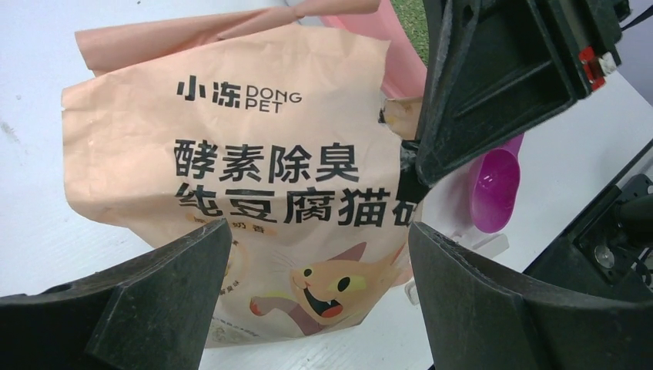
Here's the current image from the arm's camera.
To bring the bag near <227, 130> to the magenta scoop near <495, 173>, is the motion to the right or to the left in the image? right
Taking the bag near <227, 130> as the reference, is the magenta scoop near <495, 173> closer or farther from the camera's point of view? farther
